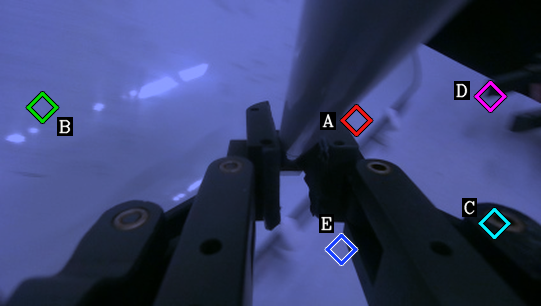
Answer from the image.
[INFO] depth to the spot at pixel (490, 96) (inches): 13
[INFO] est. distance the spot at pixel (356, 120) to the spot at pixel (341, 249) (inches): 4
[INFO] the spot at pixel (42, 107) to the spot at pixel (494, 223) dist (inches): 6
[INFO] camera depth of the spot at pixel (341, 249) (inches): 8
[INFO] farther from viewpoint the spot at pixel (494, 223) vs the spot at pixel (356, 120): spot at pixel (356, 120)
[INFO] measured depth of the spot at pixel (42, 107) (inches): 4
